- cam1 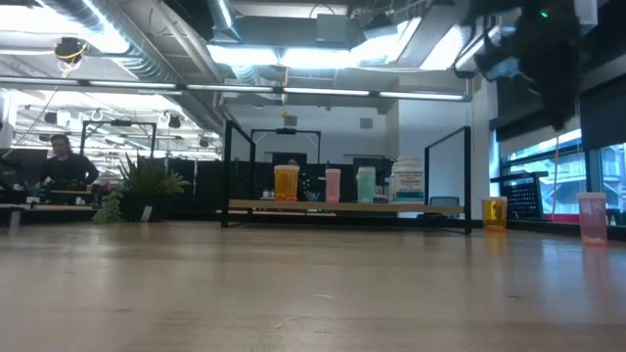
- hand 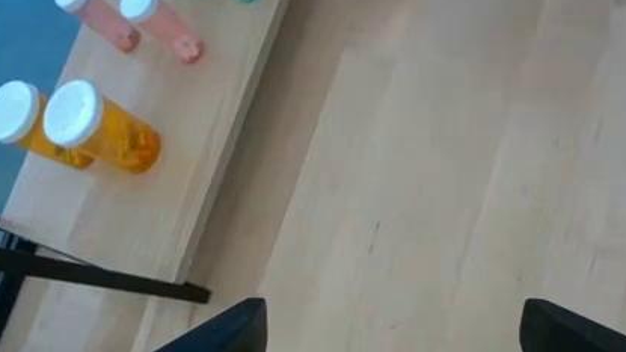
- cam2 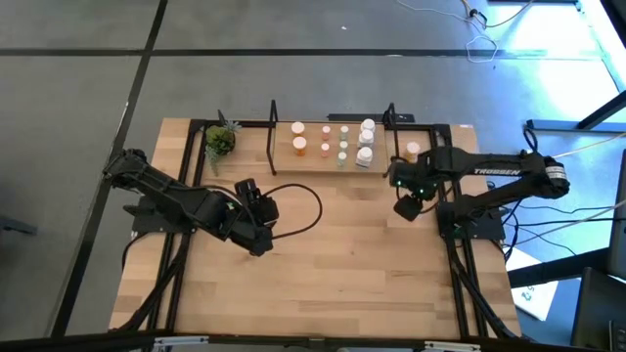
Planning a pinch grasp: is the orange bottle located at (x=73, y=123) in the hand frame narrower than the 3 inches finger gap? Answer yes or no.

yes

